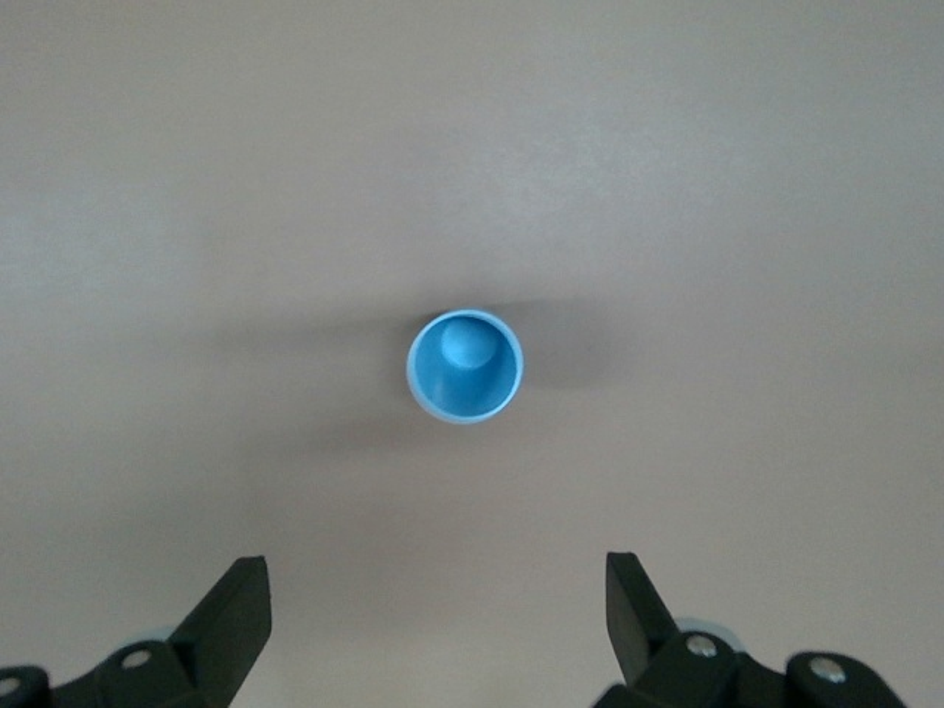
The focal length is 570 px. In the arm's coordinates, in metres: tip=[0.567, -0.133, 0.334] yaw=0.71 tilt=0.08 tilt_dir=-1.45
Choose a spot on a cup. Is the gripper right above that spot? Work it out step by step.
Cup: pixel (465, 368)
Going straight down, the gripper lands at: (475, 355)
Offset right in the picture ~ -0.009 m
Offset up in the picture ~ -0.012 m
Picture right, in the arm's axes = (cos(yaw), sin(yaw)) = (cos(0.71), sin(0.71)) = (0.758, 0.652)
Picture up, in the arm's axes = (-sin(yaw), cos(yaw)) = (-0.652, 0.758)
Move = offset right * picture right + offset up * picture up = -0.009 * (0.758, 0.652) + (-0.012) * (-0.652, 0.758) = (0.001, -0.015) m
Goal = tip + move = (0.567, -0.133) + (0.001, -0.015) = (0.568, -0.148) m
Distance to move = sqrt(0.001**2 + (-0.015)**2) = 0.015 m
Lined up (within 0.02 m)? 0.015 < 0.02, so yes
